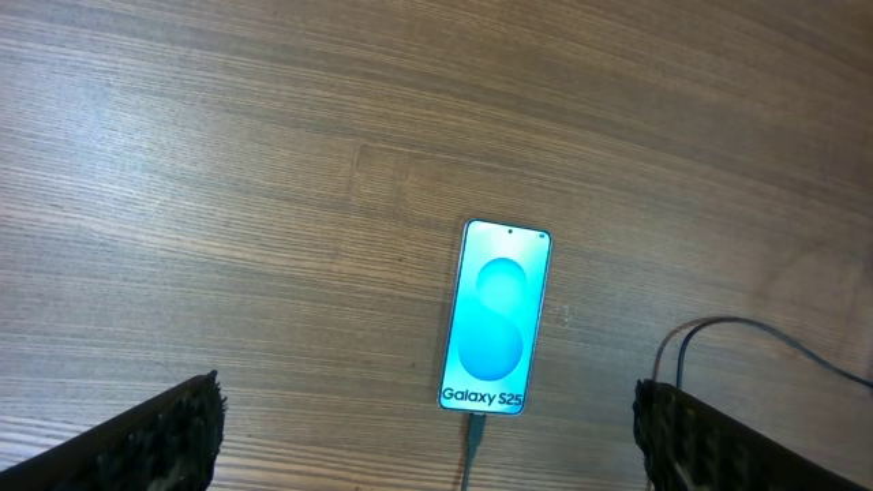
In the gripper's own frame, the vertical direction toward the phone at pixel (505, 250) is down.
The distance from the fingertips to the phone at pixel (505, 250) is 250 mm.
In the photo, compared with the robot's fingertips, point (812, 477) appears lower.
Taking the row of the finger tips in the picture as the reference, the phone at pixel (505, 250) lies above it.
